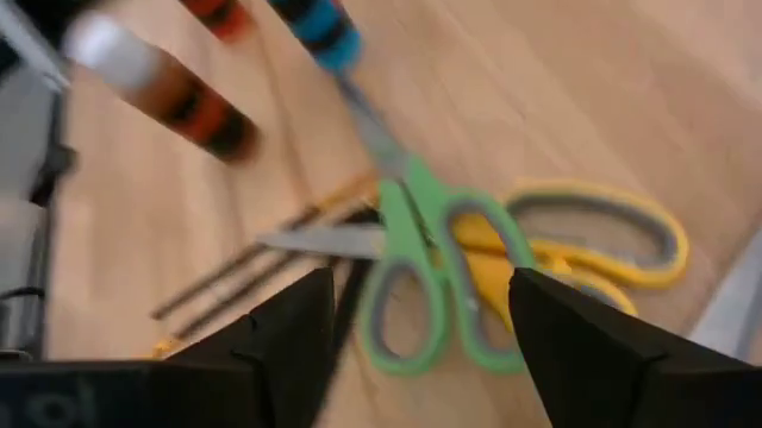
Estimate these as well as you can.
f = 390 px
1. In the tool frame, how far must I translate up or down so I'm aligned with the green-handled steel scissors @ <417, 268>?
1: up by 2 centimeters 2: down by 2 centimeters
2
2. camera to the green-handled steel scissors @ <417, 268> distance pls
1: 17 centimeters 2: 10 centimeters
1
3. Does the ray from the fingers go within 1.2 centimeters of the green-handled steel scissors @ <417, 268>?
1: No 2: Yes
1
